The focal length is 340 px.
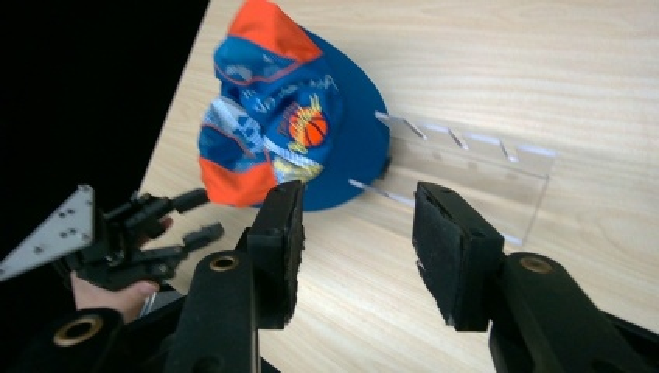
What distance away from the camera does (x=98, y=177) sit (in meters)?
1.13

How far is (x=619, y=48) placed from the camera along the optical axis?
0.28m

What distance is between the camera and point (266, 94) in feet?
0.79

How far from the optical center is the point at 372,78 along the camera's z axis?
15.19 inches

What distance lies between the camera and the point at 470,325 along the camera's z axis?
0.249 feet

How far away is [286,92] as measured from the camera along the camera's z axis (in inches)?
9.40

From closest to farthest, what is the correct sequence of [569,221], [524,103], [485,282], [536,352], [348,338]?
[536,352]
[485,282]
[569,221]
[524,103]
[348,338]

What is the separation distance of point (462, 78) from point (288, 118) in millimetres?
197

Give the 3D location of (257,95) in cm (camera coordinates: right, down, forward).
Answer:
(-5.1, -6.5, 24.2)

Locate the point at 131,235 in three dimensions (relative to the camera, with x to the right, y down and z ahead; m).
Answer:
(-0.204, 0.051, 0.346)

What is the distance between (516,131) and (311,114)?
7.57 inches

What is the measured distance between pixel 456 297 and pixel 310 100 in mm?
189

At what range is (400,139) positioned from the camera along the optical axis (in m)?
0.35

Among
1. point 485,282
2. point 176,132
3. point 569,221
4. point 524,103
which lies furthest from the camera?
point 176,132

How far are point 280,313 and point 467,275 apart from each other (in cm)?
4.2

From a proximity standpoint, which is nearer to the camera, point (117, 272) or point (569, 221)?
point (569, 221)

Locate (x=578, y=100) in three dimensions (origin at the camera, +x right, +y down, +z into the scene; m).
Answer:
(0.211, -0.073, 0.283)

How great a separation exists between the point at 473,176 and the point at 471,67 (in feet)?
0.36

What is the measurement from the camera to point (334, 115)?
249 mm

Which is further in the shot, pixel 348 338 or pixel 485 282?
pixel 348 338

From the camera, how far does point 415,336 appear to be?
1.029 feet

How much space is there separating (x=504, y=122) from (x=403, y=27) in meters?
0.16

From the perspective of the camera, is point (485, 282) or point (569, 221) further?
point (569, 221)
